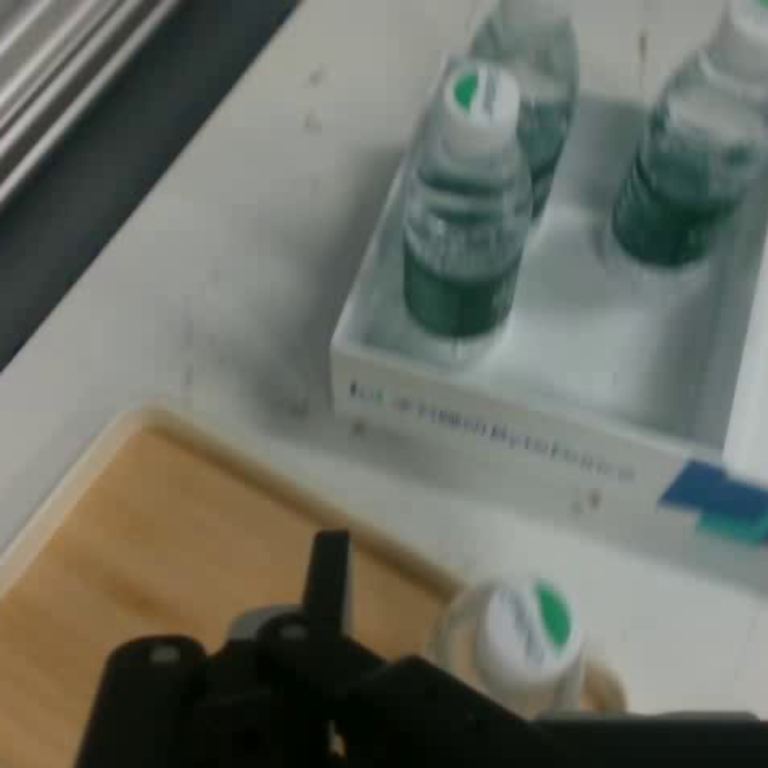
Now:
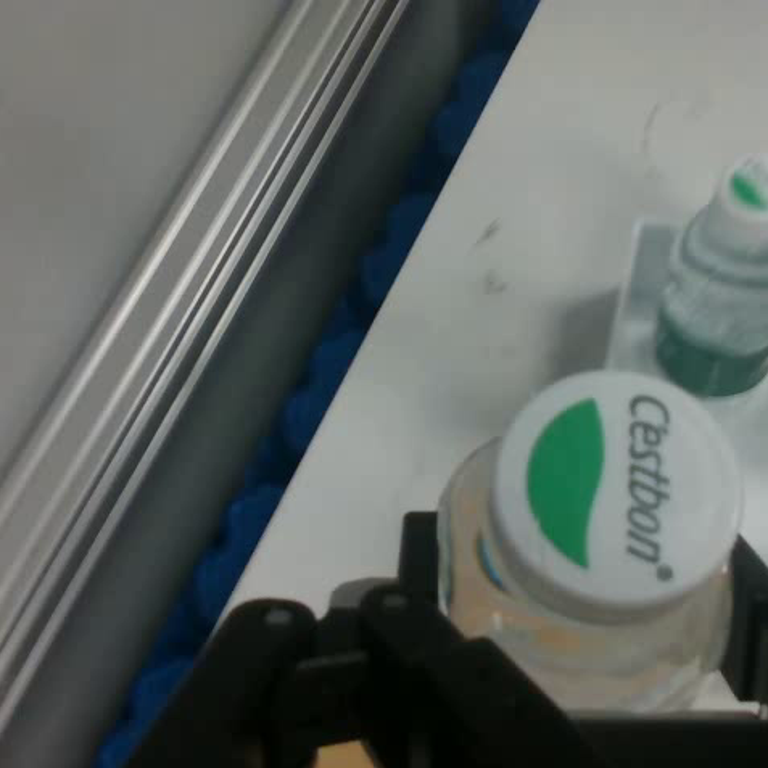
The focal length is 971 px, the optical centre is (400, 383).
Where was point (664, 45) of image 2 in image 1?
out of view
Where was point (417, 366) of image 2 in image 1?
[227, 185]
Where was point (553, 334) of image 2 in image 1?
[359, 174]
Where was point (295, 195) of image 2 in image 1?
[133, 42]
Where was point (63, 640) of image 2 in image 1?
out of view
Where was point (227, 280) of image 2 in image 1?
[50, 103]
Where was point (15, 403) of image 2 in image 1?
out of view
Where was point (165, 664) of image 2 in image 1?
out of view
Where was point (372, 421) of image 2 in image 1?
[175, 227]
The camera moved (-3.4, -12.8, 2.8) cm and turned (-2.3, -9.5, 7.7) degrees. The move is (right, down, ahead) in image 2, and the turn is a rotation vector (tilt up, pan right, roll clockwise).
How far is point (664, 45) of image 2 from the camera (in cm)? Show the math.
Match in image 1: out of view, so can't triangulate
Estimated depth ≈ 63.5 cm
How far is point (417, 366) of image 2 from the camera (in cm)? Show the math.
Match in image 1: (227, 185)
Lens distortion: small
Corrected for the turn = (227, 185) rotated by (2.3, 9.5, -7.7) degrees = (361, 162)
Parallax in y = 162 - 366 = -204 px
Pixels from centre = 162 - 383 = -221 px
Depth = (focal length · move down - pixels from centre · move ahead) / parallax = (971 · (-12.8) - (-221) · 2.8) / (-204) = (-12428.8 - (-618.8)) / (-204) = -11810 / (-204) = 57.9 cm
